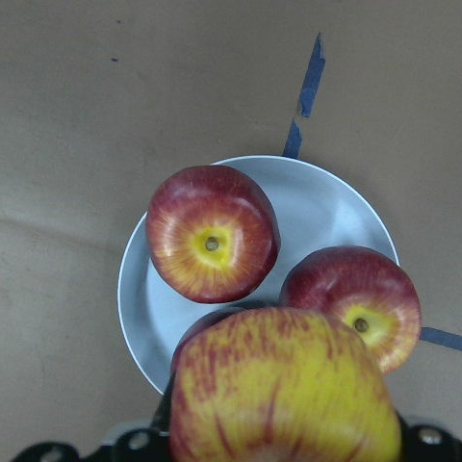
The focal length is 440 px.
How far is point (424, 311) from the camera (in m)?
0.308
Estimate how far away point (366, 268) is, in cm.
23.7
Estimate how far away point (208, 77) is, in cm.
29.0
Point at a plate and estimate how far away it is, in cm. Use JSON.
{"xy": [321, 212], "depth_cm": 29.3}
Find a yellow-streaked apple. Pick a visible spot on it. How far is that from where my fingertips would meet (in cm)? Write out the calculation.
Where the fingertips would meet: pixel (268, 395), depth ≈ 16.0 cm
Yellow-streaked apple: pixel (276, 384), depth ≈ 10.8 cm
Ahead = object depth - fingertip depth = 10.8 - 16.0 = -5.2 cm
Right of the fingertips ≈ -0.2 cm
Down from the fingertips ≈ -2.2 cm
Straight-line distance = √(ahead² + right² + down²) = √((-5.2)² + (-0.2)² + (-2.2)²) = 5.6 cm
